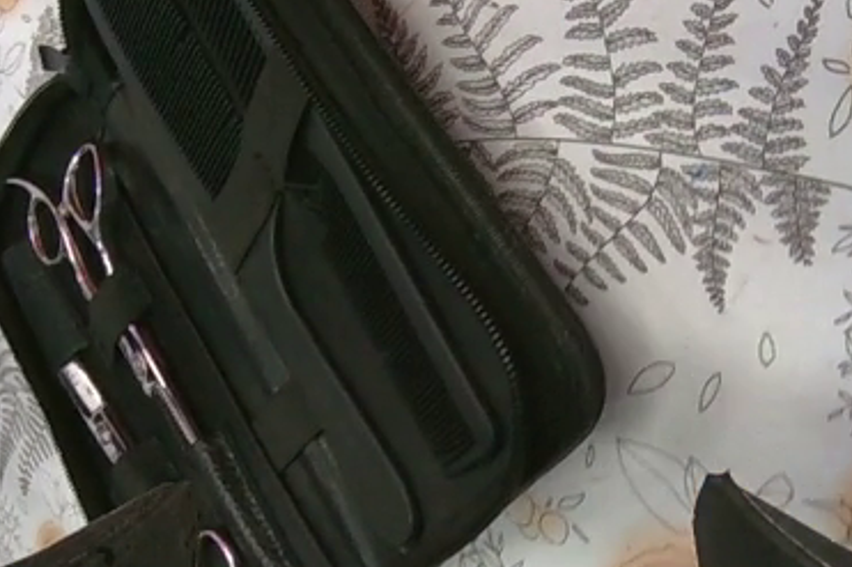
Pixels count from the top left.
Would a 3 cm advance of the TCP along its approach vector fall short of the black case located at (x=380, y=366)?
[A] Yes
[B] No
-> [A]
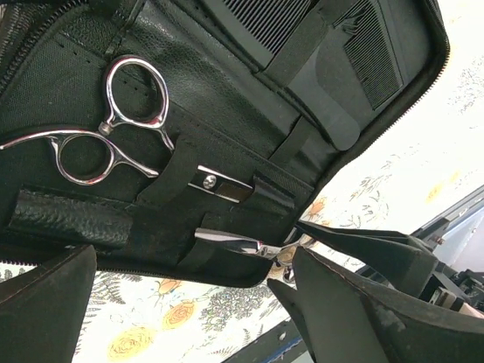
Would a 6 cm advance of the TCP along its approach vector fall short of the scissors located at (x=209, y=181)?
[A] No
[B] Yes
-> [A]
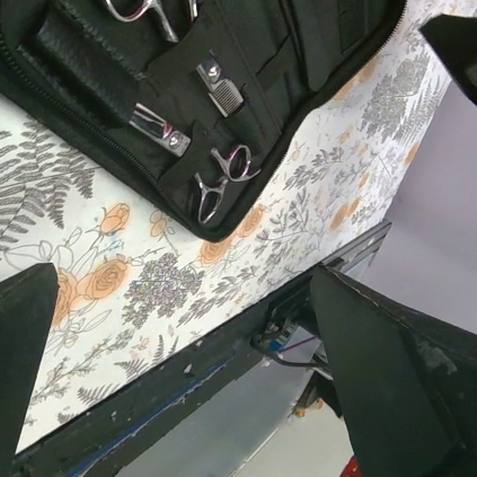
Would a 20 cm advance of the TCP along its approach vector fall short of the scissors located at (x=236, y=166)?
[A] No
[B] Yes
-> [A]
